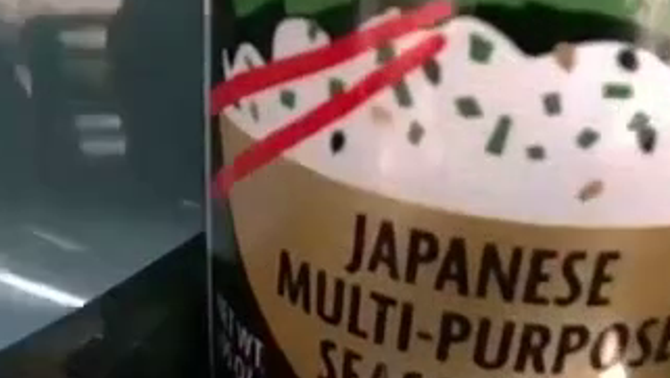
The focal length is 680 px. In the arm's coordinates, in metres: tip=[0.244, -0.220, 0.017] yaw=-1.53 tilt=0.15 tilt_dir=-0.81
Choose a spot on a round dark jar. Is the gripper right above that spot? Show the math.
Round dark jar: pixel (514, 168)
Going straight down, the gripper lands at: (445, 238)
Error right in the image ≈ -0.005 m (measured in the arm's xy plane; from this camera angle, the point appears right of the landing spot)
Error up in the image ≈ 0.028 m
Image right, in the arm's axes = (cos(yaw), sin(yaw)) = (cos(-1.53), sin(-1.53)) = (0.041, -0.999)
Image up, in the arm's axes = (-sin(yaw), cos(yaw)) = (0.999, 0.041)
Move = error right * image right + error up * image up = -0.005 * (0.041, -0.999) + 0.028 * (0.999, 0.041) = (0.028, 0.006) m
Target = tip + move = (0.244, -0.220) + (0.028, 0.006) = (0.272, -0.214) m
Length of the move = sqrt(0.028^2 + 0.006^2) = 0.029 m
Lined up (within 0.02 m)? 0.029 >= 0.02, so no
